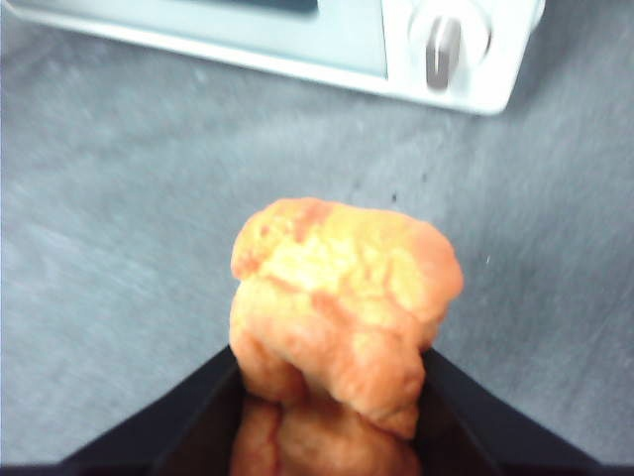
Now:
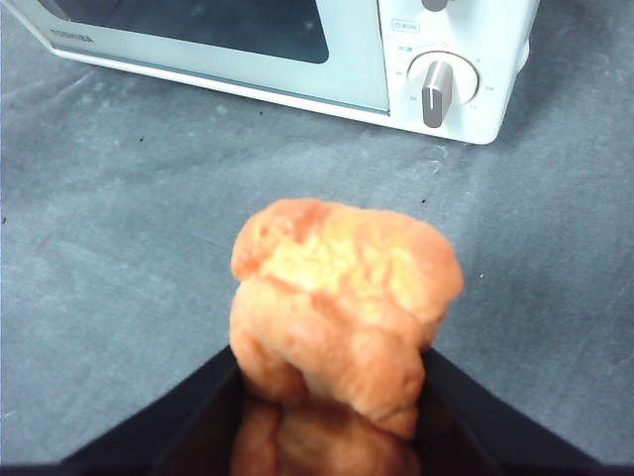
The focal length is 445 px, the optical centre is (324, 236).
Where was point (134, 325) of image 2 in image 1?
[111, 316]
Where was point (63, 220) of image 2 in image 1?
[32, 202]
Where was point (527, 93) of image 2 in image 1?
[539, 56]
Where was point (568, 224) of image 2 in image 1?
[583, 202]
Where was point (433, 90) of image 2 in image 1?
[438, 53]
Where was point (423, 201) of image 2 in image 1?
[424, 178]
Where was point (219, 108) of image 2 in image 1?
[199, 75]
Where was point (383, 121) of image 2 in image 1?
[381, 88]
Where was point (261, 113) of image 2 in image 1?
[244, 80]
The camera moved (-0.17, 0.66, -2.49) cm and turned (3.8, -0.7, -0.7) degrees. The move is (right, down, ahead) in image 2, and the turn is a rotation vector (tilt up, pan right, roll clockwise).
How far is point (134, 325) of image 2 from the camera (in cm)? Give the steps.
Same point in image 1: (111, 316)
Lens distortion: small
Without the rotation = (111, 316) rotated by (-3.8, 0.7, 0.7) degrees = (114, 344)
Shift in x = 114 − 134 = -20 px
Pixels from centre = 114 − 324 = -210 px
Depth = (focal length × move right − pixels from centre × move ahead) / shift = (445 × (-0.17) − (-210) × (-2.49)) / (-20) = (-75.65 − 522.9) / (-20) = -598.55 / (-20) = 29.9 cm
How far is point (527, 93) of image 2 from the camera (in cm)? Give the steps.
Same point in image 1: (539, 56)
Lens distortion: small
Without the rotation = (539, 56) rotated by (-3.8, 0.7, 0.7) degrees = (542, 91)
Shift in x = 542 − 527 = 15 px
Pixels from centre = 542 − 324 = 218 px
Depth = (focal length × move right − pixels from centre × move ahead) / shift = (445 × (-0.17) − 218 × (-2.49)) / 15 = (-75.65 − (-542.82)) / 15 = 467.17 / 15 = 31.1 cm
